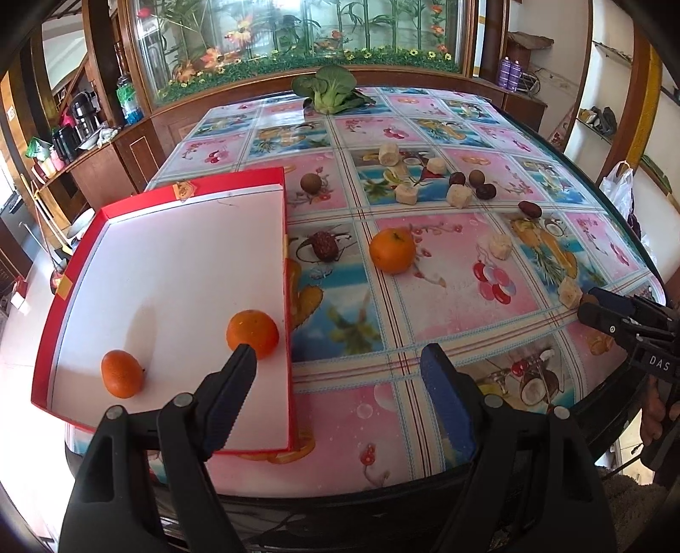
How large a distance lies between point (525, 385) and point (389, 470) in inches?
4.35

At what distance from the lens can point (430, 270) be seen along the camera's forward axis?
20.5cm

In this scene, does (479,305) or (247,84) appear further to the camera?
(247,84)

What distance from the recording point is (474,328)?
171mm

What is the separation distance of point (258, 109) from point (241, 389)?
61.0 centimetres

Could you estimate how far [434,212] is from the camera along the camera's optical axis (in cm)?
25.0

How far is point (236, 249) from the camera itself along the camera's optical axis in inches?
8.54

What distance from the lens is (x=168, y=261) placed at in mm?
210

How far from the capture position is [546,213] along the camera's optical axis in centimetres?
25.4

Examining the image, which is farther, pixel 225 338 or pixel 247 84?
pixel 247 84

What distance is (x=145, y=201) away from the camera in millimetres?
248

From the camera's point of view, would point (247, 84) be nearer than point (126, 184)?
Yes

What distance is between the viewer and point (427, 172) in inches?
11.67

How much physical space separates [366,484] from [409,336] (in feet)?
0.334

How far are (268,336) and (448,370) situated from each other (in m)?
0.103

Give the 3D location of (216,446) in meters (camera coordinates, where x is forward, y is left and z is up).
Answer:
(0.061, 0.037, -0.050)

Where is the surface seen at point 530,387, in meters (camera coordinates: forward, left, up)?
(0.137, -0.138, -0.076)
